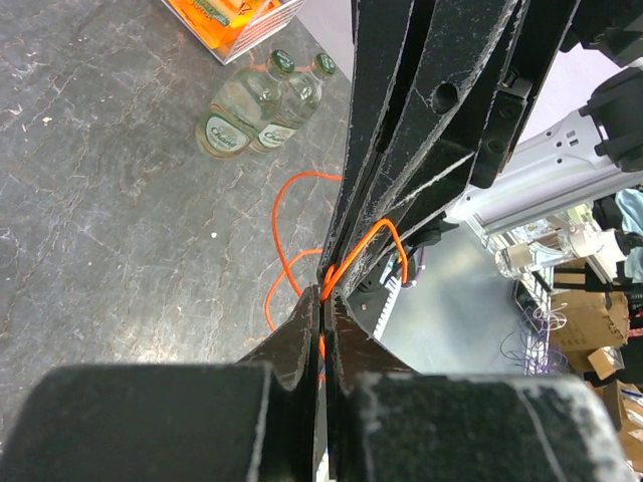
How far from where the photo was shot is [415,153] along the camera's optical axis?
0.427 feet

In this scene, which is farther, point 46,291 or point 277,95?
point 277,95

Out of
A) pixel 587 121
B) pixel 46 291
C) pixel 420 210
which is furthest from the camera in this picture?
pixel 587 121

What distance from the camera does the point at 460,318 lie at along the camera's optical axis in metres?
0.74

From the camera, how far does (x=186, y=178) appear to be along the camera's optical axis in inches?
18.67

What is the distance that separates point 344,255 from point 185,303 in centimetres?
32.8

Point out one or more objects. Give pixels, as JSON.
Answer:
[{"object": "thin orange wire cable", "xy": [275, 213]}]

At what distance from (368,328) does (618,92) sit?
0.41m

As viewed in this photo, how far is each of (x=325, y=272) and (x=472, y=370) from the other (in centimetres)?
11.8

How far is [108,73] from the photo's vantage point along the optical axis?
453 millimetres

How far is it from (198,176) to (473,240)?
618 millimetres

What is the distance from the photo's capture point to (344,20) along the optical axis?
72.5 centimetres

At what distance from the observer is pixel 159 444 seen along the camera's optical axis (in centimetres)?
3.0

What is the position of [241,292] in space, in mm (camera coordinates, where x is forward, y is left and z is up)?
(472, 103, -61)

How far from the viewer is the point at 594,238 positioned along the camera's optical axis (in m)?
0.76

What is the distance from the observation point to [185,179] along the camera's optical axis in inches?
18.66

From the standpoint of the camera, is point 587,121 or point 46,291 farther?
point 587,121

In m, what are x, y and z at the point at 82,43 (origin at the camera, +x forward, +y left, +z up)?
(0.446, 0.281, 0.227)
